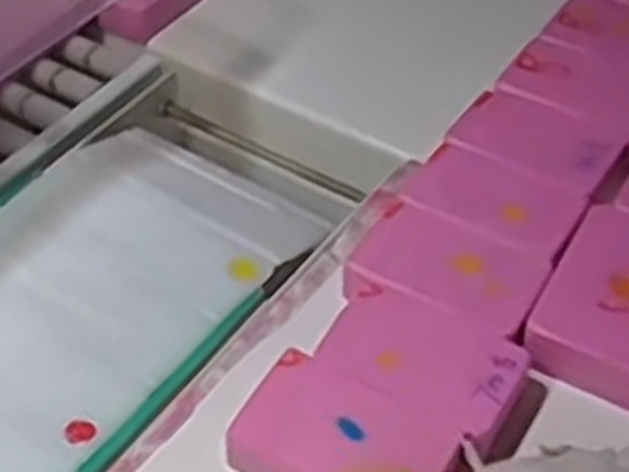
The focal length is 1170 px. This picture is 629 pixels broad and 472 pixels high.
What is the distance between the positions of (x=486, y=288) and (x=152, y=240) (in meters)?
0.134

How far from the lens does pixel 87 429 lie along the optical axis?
409 millimetres

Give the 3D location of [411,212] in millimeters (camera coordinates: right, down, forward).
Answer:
(39, -10, 481)

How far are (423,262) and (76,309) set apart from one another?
13.5 centimetres

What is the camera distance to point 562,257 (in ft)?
1.520

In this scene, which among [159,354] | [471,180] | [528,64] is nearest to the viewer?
[159,354]

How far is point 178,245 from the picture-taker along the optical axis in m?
0.472

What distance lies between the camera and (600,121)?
1.721ft

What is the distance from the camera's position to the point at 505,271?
0.457 m

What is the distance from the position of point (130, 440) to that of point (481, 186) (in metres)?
0.182

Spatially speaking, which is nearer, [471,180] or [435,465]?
[435,465]

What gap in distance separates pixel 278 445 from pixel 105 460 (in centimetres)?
6.1

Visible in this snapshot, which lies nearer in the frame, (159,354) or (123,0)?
(159,354)

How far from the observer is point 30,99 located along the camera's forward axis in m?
0.554

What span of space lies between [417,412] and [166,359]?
0.313 ft

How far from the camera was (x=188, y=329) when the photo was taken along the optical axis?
44.4 centimetres

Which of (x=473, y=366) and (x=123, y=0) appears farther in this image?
(x=123, y=0)

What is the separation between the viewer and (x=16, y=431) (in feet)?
1.339

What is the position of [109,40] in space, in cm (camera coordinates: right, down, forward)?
(-10.7, -10.2, 60.0)

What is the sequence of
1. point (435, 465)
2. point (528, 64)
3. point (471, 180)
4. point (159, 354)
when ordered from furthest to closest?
point (528, 64) → point (471, 180) → point (159, 354) → point (435, 465)

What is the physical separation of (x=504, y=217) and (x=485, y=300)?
0.049 m

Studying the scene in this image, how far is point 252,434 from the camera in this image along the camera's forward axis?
40.2 cm

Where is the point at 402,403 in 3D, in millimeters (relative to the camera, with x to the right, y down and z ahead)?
(30, 58, 410)
